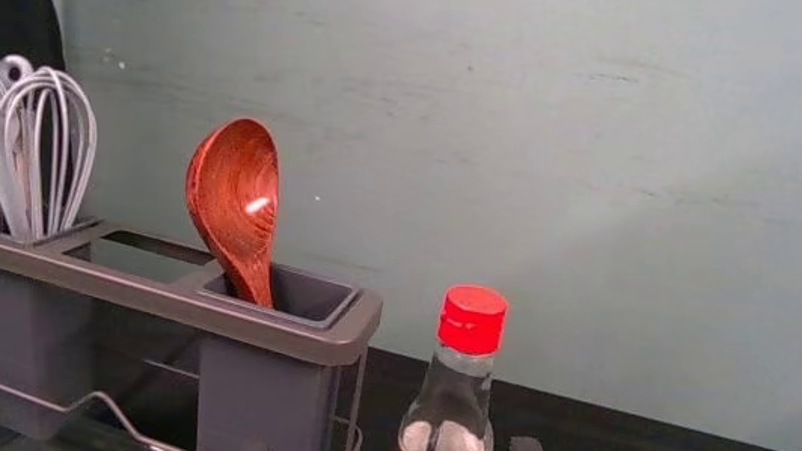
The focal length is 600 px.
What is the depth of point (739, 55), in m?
0.665
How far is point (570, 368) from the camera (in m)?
0.832
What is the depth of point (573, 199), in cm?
76.1
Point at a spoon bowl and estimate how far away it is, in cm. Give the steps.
Position in the image: (234, 168)
Edges: (232, 121), (232, 284)
Size in pixels = 284 − 121 = 163 px
Physical size ≈ 7.5 cm
Depth = focal length × physical size ÷ size in pixels = 600 × 7.5 ÷ 163 = 27.6 cm
